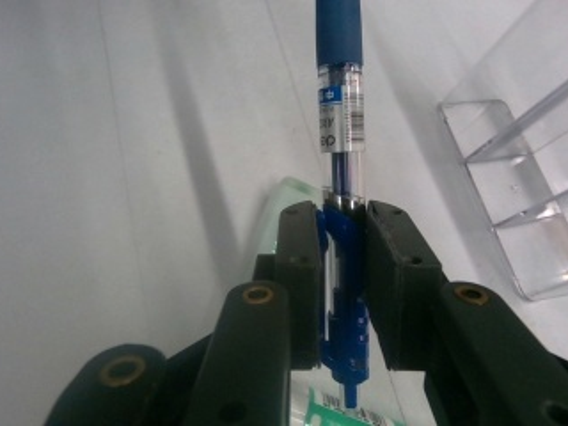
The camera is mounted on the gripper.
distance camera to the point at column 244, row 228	17.7 cm
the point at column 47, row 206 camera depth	16.1 cm
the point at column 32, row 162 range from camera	16.6 cm
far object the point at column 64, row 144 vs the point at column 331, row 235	the point at column 64, row 144
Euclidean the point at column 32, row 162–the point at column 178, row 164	5.8 cm
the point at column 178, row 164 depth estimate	18.0 cm
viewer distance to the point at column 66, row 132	17.4 cm
